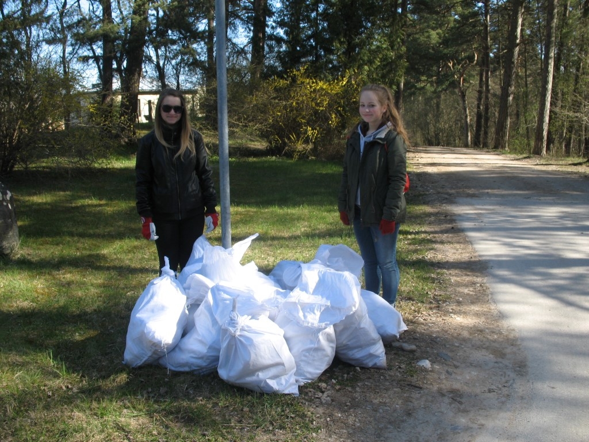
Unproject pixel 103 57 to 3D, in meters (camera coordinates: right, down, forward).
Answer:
(-6.94, -5.91, 19.34)

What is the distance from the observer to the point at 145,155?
3938mm

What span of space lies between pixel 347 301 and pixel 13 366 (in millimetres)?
2154

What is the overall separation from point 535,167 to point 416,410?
15846mm

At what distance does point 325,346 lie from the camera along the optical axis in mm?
3250

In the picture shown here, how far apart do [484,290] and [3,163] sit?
10.5 m

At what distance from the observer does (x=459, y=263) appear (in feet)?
19.5

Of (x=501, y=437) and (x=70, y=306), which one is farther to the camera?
(x=70, y=306)

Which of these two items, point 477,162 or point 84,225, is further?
point 477,162

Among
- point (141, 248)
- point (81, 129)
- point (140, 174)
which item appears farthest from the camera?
point (81, 129)

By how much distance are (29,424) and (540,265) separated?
506 centimetres

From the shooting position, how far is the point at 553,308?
14.8 ft

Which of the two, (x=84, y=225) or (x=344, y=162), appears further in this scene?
(x=84, y=225)

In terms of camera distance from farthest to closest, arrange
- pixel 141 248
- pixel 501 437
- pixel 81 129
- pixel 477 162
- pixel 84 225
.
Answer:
pixel 477 162
pixel 81 129
pixel 84 225
pixel 141 248
pixel 501 437

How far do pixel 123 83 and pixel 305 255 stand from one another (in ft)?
51.5

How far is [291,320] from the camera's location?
3.24m

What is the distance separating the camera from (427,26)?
1235 inches

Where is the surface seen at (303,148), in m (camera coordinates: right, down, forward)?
(0.31, -2.50, 18.45)

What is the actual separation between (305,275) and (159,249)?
1408 mm

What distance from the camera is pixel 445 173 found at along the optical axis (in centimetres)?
1558

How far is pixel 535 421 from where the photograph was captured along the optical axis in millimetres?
2805

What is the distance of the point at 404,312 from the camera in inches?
174

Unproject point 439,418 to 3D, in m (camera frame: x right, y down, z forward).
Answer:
(0.78, 1.06, 2.86)
